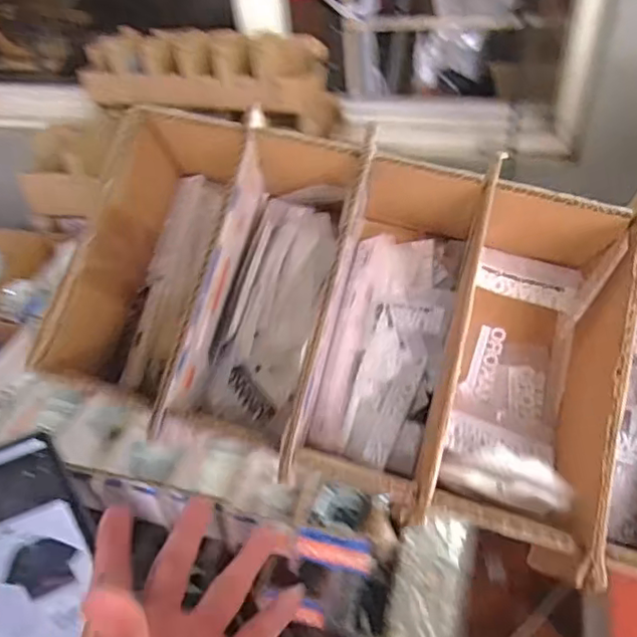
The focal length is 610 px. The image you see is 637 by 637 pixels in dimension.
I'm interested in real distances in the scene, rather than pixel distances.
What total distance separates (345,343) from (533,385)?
109 mm

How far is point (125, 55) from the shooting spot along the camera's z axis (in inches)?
32.54

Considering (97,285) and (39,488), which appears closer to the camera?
(97,285)

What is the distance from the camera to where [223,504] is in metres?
0.496

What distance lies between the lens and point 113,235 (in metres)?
0.328

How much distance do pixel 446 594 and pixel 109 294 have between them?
1.701 feet

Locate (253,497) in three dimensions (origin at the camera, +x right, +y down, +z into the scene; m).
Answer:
(-0.060, 0.167, 0.564)

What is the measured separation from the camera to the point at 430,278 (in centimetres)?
34.7

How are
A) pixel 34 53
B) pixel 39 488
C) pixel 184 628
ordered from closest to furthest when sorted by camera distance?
pixel 184 628, pixel 39 488, pixel 34 53

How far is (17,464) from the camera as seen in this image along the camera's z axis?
476mm

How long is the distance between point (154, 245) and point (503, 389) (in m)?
0.224

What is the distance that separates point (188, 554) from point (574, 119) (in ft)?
2.345

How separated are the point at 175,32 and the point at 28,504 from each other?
2.158 feet

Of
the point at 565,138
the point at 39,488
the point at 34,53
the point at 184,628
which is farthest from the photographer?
the point at 34,53

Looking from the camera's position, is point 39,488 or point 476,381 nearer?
point 476,381

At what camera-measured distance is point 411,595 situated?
2.170 feet

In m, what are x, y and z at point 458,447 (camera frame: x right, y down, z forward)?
(0.071, 0.065, 0.307)

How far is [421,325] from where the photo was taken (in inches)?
12.82

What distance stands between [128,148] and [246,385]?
0.465ft

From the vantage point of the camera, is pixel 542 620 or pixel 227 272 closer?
pixel 227 272

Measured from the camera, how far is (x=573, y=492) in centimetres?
27.2

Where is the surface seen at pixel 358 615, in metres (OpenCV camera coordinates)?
(0.042, 0.312, 0.639)

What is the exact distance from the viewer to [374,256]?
346 mm
